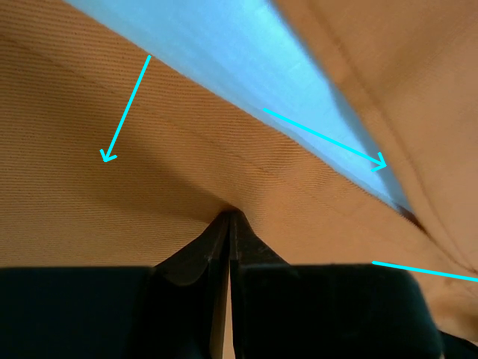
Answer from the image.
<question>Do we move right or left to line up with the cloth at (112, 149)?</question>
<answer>left</answer>
